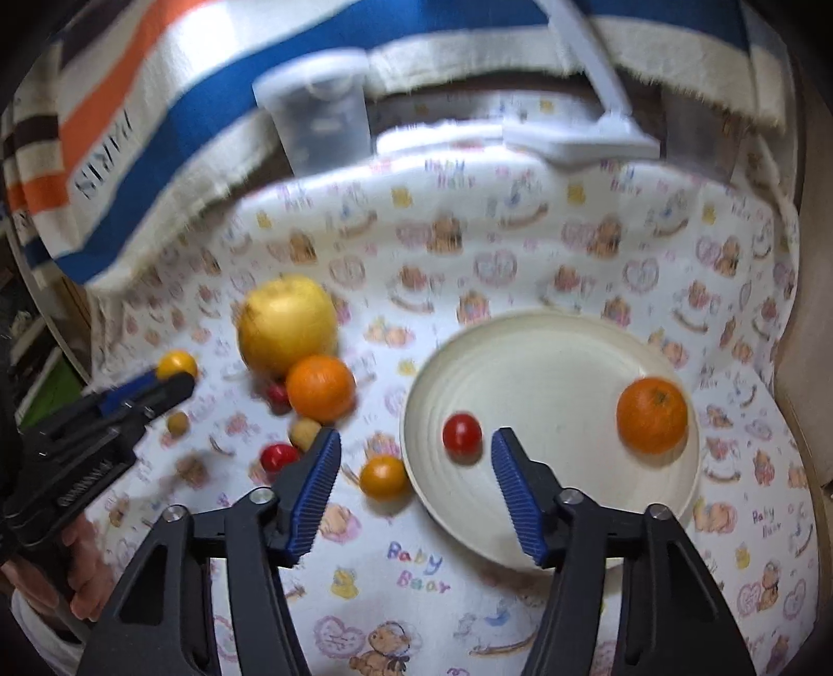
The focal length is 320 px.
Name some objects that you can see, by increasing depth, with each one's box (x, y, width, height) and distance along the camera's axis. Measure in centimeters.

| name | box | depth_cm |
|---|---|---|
| orange fruit | [616, 377, 72, 77] | 14.4 |
| orange fruit | [359, 456, 49, 45] | 16.4 |
| white plastic stand | [377, 0, 284, 165] | 17.0 |
| red cherry tomato | [442, 412, 41, 43] | 17.8 |
| red cherry tomato | [260, 443, 40, 31] | 18.2 |
| clear plastic cup | [253, 49, 120, 128] | 18.8 |
| small brown longan | [288, 418, 34, 34] | 19.8 |
| orange fruit | [285, 355, 71, 69] | 20.5 |
| beige round plate | [401, 310, 299, 259] | 21.5 |
| large yellow fruit | [237, 275, 100, 103] | 22.1 |
| red cherry tomato | [266, 382, 24, 25] | 23.0 |

